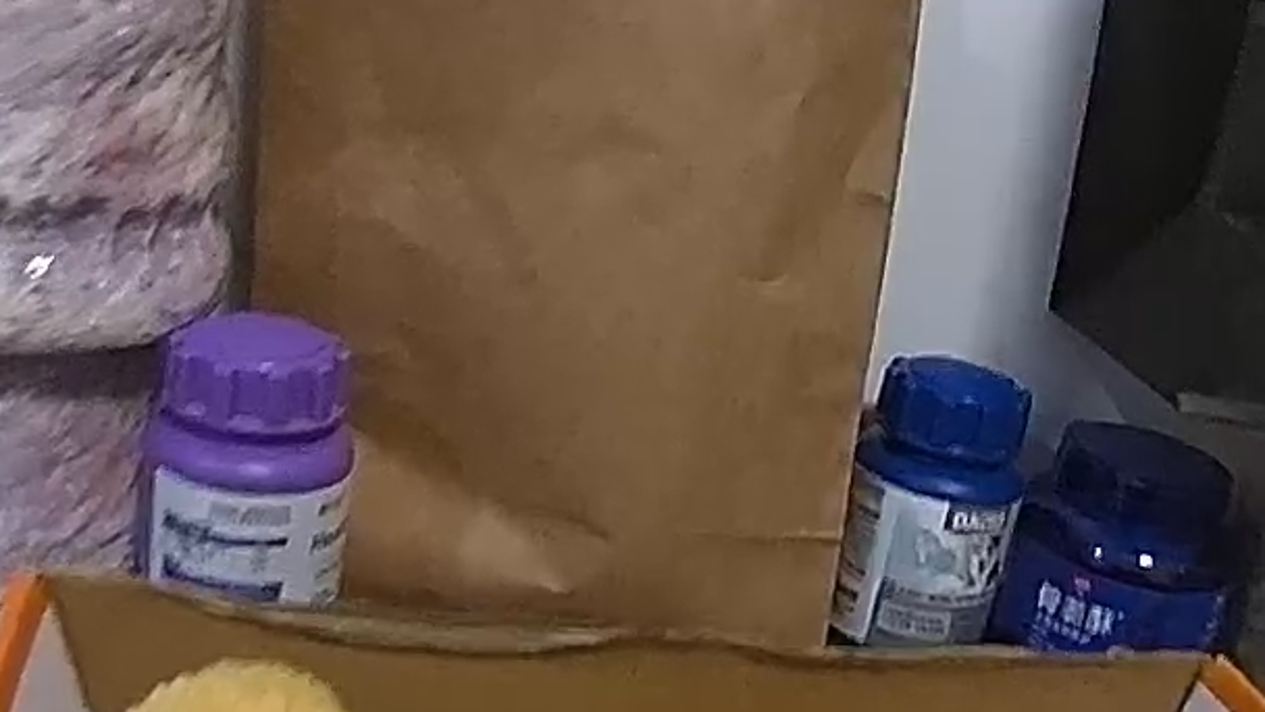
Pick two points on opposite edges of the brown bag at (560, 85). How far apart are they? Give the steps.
Real size ≈ 20.5 cm
Edge pixels: (261, 52), (900, 123)
Apparent size = sqrt((900 - 261)^2 + (123 - 52)^2) = 643 px
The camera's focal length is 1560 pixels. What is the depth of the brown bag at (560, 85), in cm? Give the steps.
Depth = focal length * real size / apparent size = 1560 * 20.5 / 643 = 49.7 cm
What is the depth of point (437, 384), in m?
0.50
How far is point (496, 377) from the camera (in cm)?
49.2
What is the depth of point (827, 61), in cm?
46.0
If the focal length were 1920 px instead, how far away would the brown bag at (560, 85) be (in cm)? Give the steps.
Depth = focal length * real size / apparent size = 1920 * 20.5 / 643 = 61.2 cm
